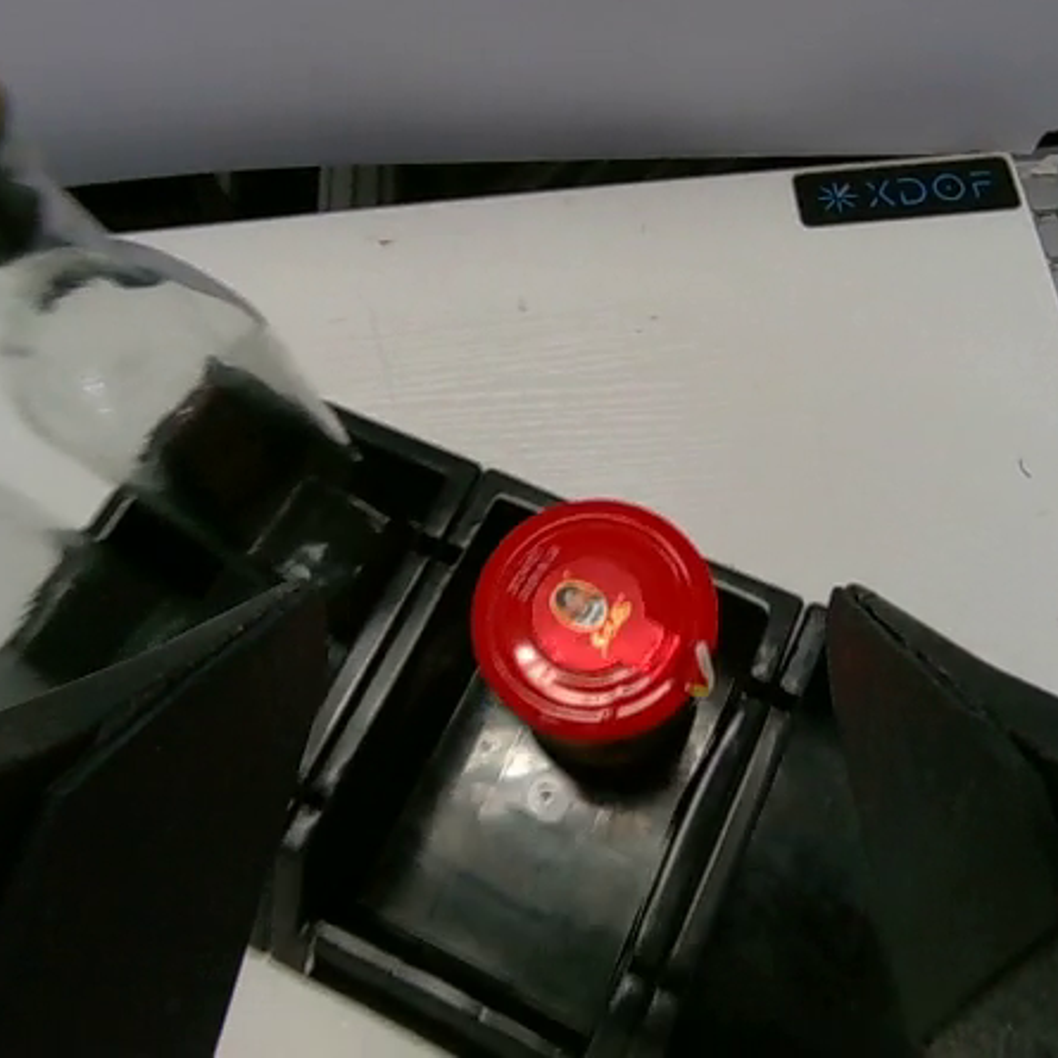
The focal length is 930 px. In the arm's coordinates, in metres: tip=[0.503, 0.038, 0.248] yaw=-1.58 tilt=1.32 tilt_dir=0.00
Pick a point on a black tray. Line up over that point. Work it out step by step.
Black tray: pixel (467, 890)
Spot straight below the gripper: (609, 724)
Offset right in the image ≈ -0.061 m
Offset up in the image ≈ -0.035 m
Image right, in the arm's axes = (cos(yaw), sin(yaw)) = (cos(-1.58), sin(-1.58)) = (-0.009, -1.000)
Image up, in the arm's axes = (-sin(yaw), cos(yaw)) = (1.000, -0.009)
Move = offset right × image right + offset up × image up = -0.061 × (-0.009, -1.000) + (-0.035) × (1.000, -0.009) = (-0.034, 0.061) m
Target = tip + move = (0.503, 0.038) + (-0.034, 0.061) = (0.469, 0.099) m
Distance to move = √((-0.034)² + 0.061²) = 0.070 m
Lined up before the move (within 0.02 m)? 0.070 ≥ 0.02, so no
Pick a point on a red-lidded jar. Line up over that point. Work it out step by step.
Red-lidded jar: pixel (595, 607)
Spot straight below the gripper: (609, 724)
Offset right in the image ≈ -0.004 m
Offset up in the image ≈ 0.031 m
Image right, in the arm's axes = (cos(yaw), sin(yaw)) = (cos(-1.58), sin(-1.58)) = (-0.009, -1.000)
Image up, in the arm's axes = (-sin(yaw), cos(yaw)) = (1.000, -0.009)
Move = offset right × image right + offset up × image up = -0.004 × (-0.009, -1.000) + 0.031 × (1.000, -0.009) = (0.031, 0.004) m
Target = tip + move = (0.503, 0.038) + (0.031, 0.004) = (0.534, 0.042) m
Distance to move = √(0.031² + 0.004²) = 0.031 m
Lined up before the move (within 0.02 m)? 0.031 ≥ 0.02, so no
